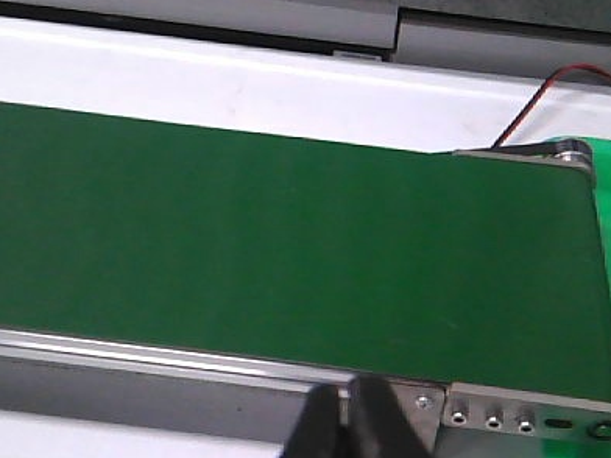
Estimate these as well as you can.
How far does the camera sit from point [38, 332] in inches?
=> ~13.2 inches
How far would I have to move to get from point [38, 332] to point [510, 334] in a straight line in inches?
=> ~8.1 inches
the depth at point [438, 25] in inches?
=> ~22.7 inches
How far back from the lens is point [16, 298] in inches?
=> ~13.6 inches
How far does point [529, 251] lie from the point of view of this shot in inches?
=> ~14.7 inches
